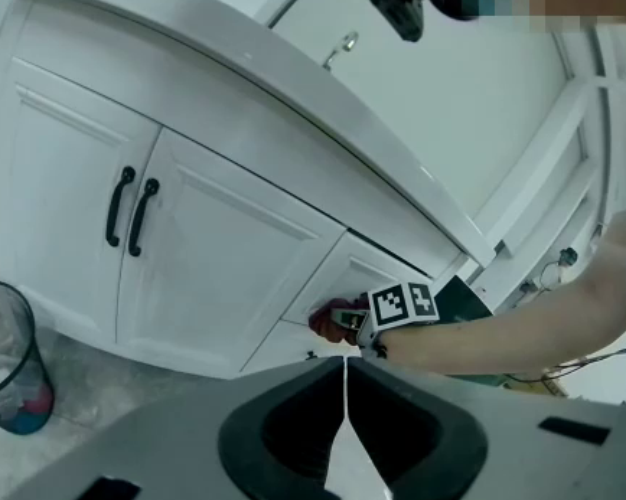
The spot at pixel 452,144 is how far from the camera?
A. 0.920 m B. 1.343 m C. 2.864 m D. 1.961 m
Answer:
A. 0.920 m
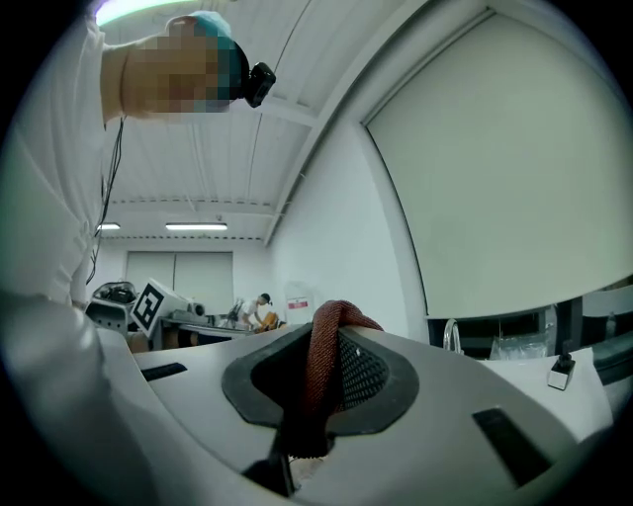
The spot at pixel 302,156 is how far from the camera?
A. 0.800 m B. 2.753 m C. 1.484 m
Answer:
C. 1.484 m
